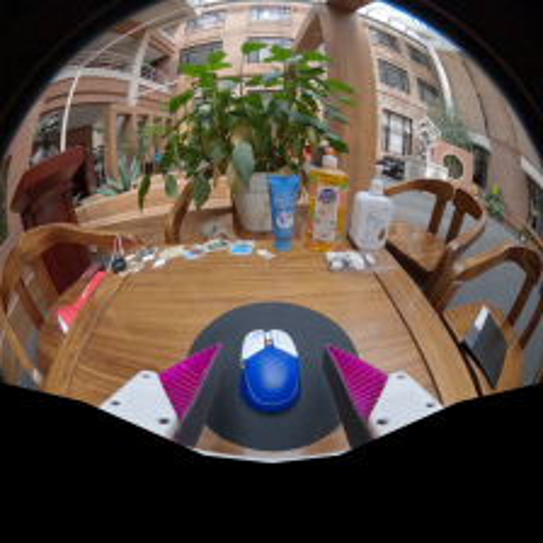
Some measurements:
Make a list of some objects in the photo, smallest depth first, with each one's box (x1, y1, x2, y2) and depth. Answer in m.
1. blue computer mouse: [240, 330, 301, 412], 0.179 m
2. round black mouse pad: [189, 303, 356, 451], 0.181 m
3. orange soap bottle: [305, 148, 349, 252], 0.376 m
4. blue tube: [267, 175, 298, 250], 0.392 m
5. black keychain: [112, 238, 126, 274], 0.401 m
6. clear plastic packet: [325, 250, 395, 274], 0.404 m
7. white pump bottle: [349, 177, 393, 250], 0.407 m
8. sticker: [184, 245, 208, 259], 0.467 m
9. sticker: [160, 245, 187, 259], 0.467 m
10. sticker: [230, 240, 255, 255], 0.483 m
11. sticker: [206, 240, 230, 252], 0.485 m
12. wooden chair: [383, 179, 487, 298], 0.783 m
13. wooden chair: [165, 179, 194, 245], 0.856 m

